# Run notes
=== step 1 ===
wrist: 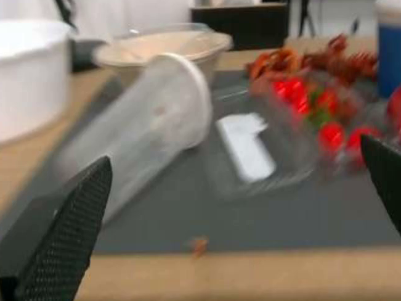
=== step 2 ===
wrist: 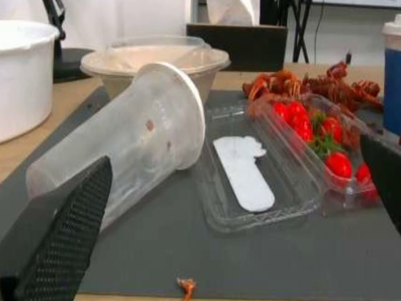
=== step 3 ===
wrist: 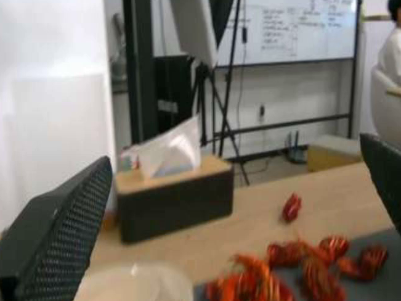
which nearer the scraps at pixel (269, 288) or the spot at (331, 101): The scraps at pixel (269, 288)
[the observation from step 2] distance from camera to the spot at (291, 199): 27 centimeters
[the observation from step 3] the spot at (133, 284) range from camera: 37 centimeters
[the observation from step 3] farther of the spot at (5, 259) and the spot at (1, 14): The spot at (1, 14)
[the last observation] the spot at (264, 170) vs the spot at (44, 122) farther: The spot at (264, 170)
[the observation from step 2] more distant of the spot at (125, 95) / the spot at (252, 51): The spot at (252, 51)
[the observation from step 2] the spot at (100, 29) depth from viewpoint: 75 centimeters
